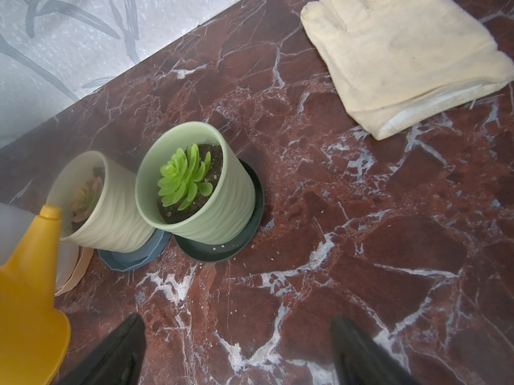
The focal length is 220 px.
Query: what sideways move puts the gripper in line with the dark saucer at (246, 237), in mm?
Result: 9 to the right
Query: How far ahead of your fingertips is the blue saucer at (133, 260), counting only the way the gripper faces, in mm?
Result: 175
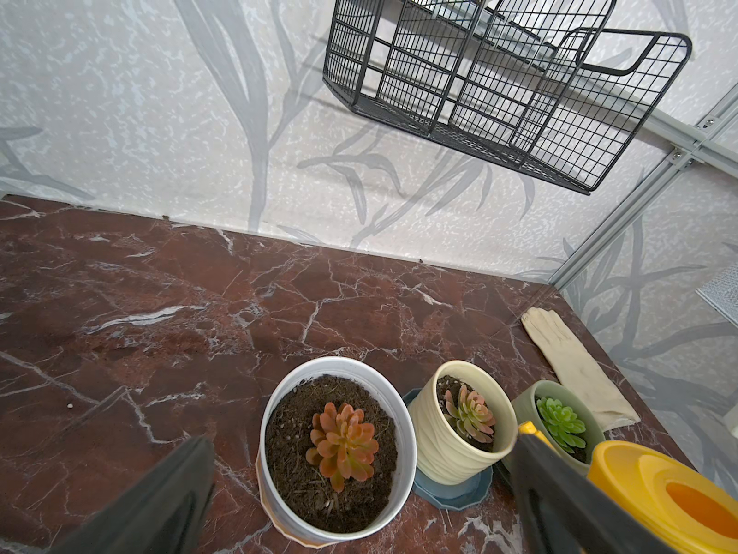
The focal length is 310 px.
Query: what sideways move puts the gripper in line with the pink succulent at (470, 414), in mm?
Result: 124 to the right
Query: How far ahead of your fingertips is the orange succulent at (343, 446), counting only the way the gripper faces, in mm?
Result: 105
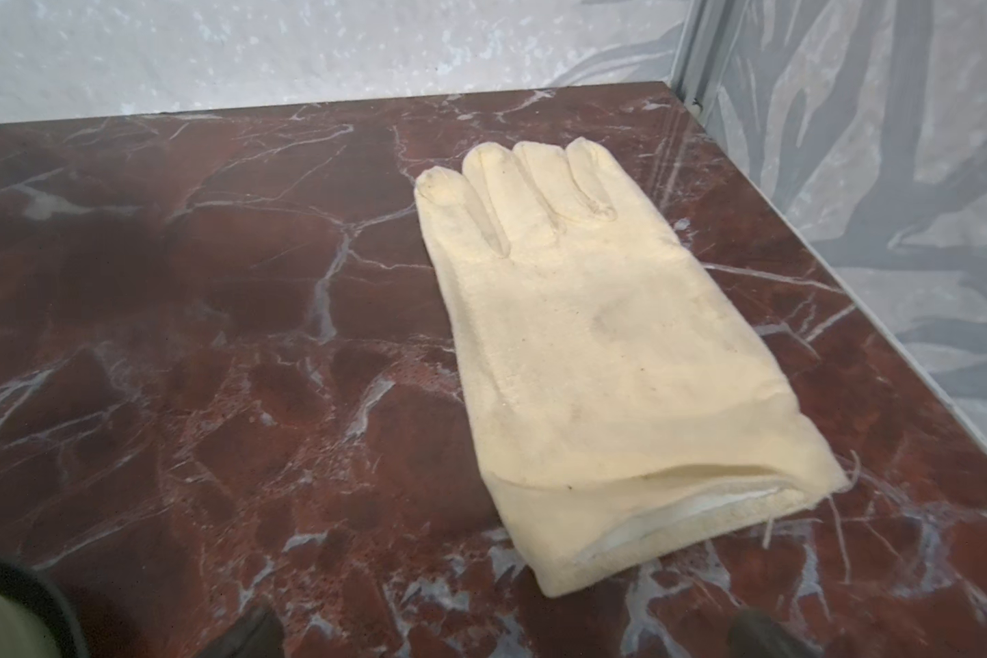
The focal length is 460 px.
Query: what sideways move puts the gripper in line with the cream glove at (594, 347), in mm?
Result: 40 to the right
Query: How far ahead of your fingertips is the cream glove, counting only the way the gripper faces, in mm?
Result: 133
